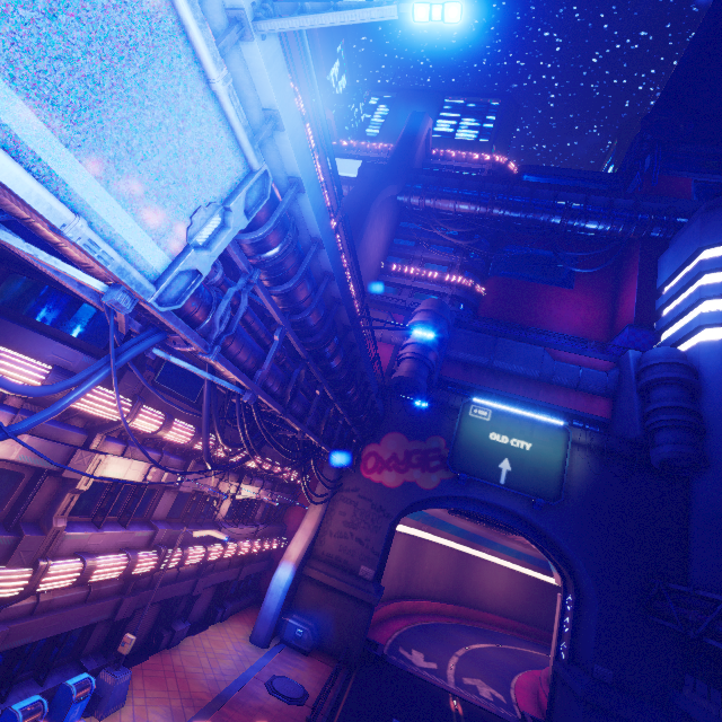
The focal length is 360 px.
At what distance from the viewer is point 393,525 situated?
27.5 meters

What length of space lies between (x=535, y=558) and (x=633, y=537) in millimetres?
37035

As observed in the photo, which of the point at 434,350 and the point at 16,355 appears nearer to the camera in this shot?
the point at 16,355

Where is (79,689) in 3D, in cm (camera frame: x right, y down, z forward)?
(-864, 1009, 1108)

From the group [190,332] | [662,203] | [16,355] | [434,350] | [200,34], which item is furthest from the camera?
[662,203]

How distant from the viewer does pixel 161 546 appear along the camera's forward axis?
14.0 meters

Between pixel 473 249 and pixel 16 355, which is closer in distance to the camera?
pixel 16 355

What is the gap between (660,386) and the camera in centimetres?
2394

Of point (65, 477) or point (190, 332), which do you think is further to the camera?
point (65, 477)

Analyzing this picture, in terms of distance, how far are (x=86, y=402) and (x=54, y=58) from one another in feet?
28.3

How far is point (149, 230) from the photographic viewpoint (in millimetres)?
5051

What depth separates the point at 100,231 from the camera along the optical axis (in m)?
4.51

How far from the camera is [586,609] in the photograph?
904 inches

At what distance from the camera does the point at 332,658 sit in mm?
22031

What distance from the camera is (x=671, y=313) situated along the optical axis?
31.1m

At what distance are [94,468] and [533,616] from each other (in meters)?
64.1

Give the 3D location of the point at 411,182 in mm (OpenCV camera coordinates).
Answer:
(6332, -22552, 45531)

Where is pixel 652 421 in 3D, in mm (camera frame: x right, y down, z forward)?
(18365, 3801, 22734)

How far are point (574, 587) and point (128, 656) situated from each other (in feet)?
85.7

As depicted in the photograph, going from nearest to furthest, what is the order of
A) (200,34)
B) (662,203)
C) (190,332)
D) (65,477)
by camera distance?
(200,34)
(190,332)
(65,477)
(662,203)

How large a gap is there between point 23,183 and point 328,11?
16.4ft

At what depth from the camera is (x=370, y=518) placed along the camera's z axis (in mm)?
25547

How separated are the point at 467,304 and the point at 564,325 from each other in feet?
35.5
